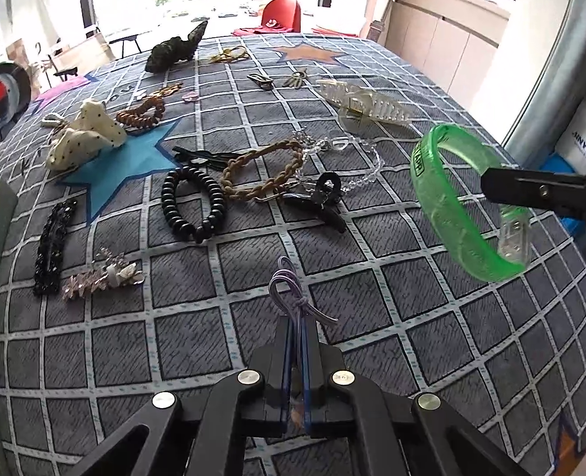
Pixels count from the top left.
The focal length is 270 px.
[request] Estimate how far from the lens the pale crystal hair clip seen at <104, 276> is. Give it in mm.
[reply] 123 mm
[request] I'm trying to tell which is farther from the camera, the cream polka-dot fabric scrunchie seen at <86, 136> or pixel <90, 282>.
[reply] the cream polka-dot fabric scrunchie seen at <86, 136>
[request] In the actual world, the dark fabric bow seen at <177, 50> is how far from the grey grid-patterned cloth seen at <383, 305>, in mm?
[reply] 420 mm
